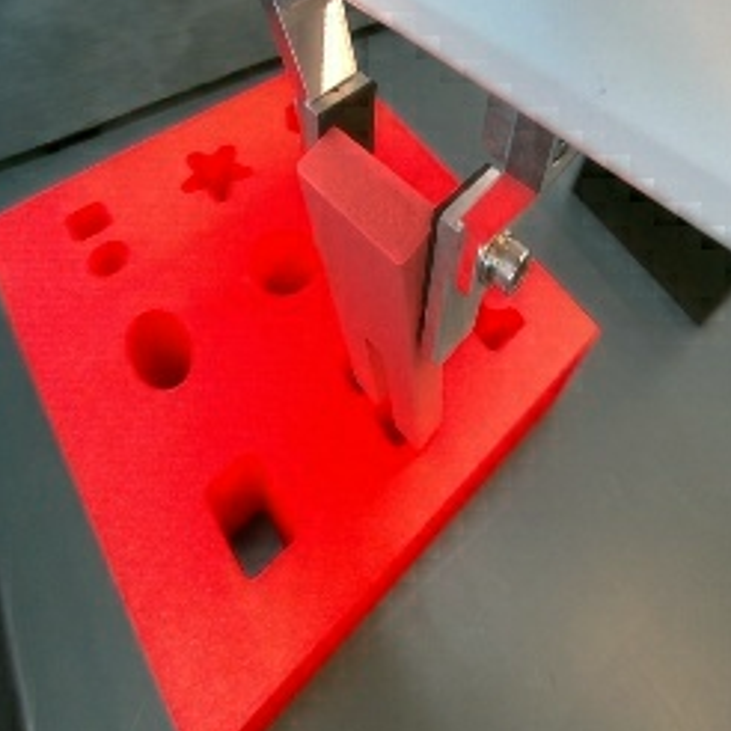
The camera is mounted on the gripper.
Is the distance from the camera to the surface at (292, 661) greater than the distance to the surface at (304, 696)? Answer: No
Please identify which of the surface at (84, 268) and the surface at (708, 176) is nearest the camera. Answer: surface at (708, 176)
what's the real distance the surface at (310, 277) to the surface at (708, 176)
Give it in inches. Just the number. Answer: 8.3
